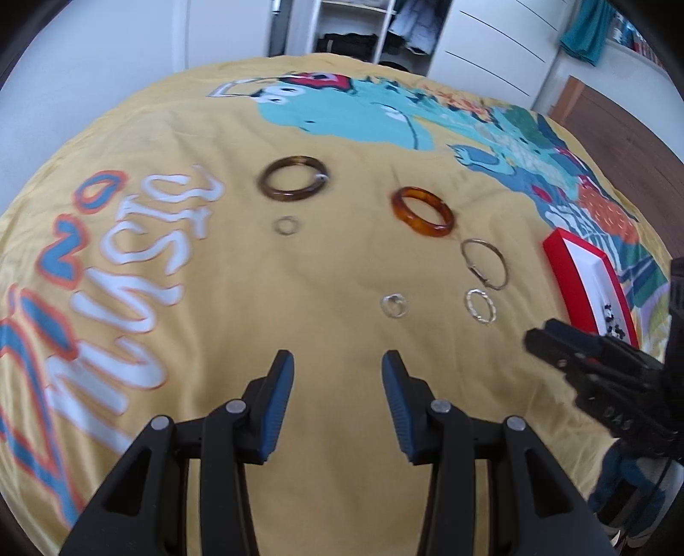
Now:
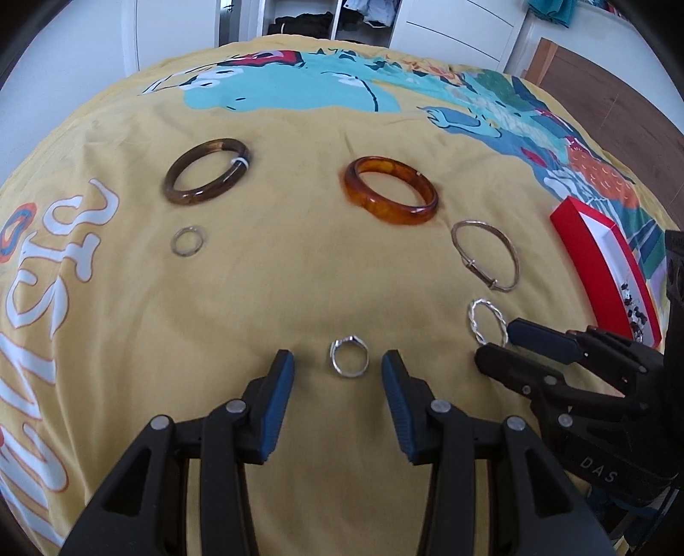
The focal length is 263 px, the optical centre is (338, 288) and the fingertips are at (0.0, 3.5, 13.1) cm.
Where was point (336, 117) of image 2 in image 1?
[386, 152]
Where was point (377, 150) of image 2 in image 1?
[415, 182]
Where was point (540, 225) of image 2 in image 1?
[531, 248]
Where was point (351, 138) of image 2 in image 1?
[397, 171]
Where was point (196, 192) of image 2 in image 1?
[287, 193]
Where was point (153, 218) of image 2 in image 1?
[255, 205]
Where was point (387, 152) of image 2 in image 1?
[422, 184]
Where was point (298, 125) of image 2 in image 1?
[360, 155]
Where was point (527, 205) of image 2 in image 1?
[524, 232]
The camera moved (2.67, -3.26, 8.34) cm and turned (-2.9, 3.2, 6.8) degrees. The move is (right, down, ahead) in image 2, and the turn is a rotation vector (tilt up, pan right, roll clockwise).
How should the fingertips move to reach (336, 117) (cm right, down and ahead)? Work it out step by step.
Same point in image 1: (386, 152)
Lens distortion: too large to triangulate
Depth by eye ≈ 22.2 cm
Right of the camera ≈ -0.3 cm
Down from the camera ≈ -17.0 cm
Offset = (right, down, depth) - fingertips = (-0.3, -17.0, 22.2) - (0.0, 3.5, 13.1) = (-0.3, -20.5, 9.1) cm
Is that point where the fingertips would close? no
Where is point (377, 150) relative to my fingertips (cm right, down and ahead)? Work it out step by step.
Same point in image 1: (415, 182)
Lens distortion: too large to triangulate
Depth by eye ≈ 21.2 cm
Right of the camera ≈ 3.5 cm
Down from the camera ≈ -12.4 cm
Offset = (right, down, depth) - fingertips = (3.5, -12.4, 21.2) - (0.0, 3.5, 13.1) = (3.5, -15.9, 8.1) cm
Is that point where the fingertips would close? no
